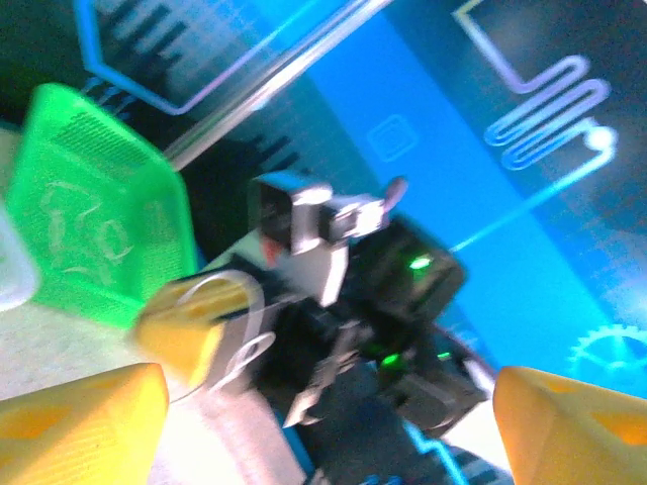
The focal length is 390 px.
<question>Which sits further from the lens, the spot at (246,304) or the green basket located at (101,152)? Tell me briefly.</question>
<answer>The green basket located at (101,152).</answer>
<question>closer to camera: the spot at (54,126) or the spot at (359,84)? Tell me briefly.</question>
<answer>Closer: the spot at (54,126)</answer>
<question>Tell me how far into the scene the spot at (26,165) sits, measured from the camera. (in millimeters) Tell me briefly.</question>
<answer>445 mm from the camera.</answer>
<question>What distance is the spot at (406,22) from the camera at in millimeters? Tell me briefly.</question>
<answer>It's about 759 mm away.</answer>
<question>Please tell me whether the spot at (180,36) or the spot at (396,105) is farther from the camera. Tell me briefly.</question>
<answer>Farther: the spot at (396,105)</answer>
